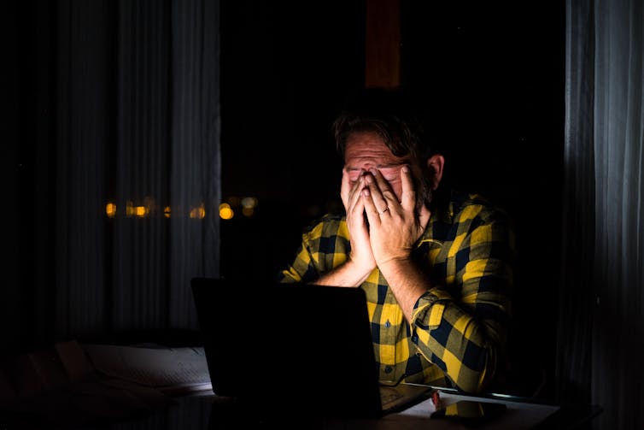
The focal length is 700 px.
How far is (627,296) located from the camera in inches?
68.6

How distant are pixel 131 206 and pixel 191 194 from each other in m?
0.23

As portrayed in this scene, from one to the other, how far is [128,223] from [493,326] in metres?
1.38

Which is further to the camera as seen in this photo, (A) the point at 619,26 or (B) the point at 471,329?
(A) the point at 619,26

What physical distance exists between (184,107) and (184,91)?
0.19ft

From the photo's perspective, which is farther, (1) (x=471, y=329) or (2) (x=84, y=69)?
(2) (x=84, y=69)

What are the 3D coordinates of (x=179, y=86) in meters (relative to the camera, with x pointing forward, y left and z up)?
(2.52, 0.51, 0.46)

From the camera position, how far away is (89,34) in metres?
2.24

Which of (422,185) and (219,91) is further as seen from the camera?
(219,91)

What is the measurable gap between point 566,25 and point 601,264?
641mm

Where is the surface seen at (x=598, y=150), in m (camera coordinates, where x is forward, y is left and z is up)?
(1.76, -0.70, 0.16)

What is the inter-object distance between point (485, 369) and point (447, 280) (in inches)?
14.7

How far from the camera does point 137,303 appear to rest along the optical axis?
243cm

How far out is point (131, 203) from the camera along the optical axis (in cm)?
240

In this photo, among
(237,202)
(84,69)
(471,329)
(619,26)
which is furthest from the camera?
(237,202)

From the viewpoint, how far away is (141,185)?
243 cm

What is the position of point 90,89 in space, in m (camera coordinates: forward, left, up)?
(2.25, 0.74, 0.40)

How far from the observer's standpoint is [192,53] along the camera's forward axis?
99.7 inches

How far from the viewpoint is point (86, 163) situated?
7.35ft

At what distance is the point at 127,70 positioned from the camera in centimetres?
236

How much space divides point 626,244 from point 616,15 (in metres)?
0.57

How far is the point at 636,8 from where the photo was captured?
171 centimetres

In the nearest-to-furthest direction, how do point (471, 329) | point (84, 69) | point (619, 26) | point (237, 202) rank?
point (471, 329)
point (619, 26)
point (84, 69)
point (237, 202)
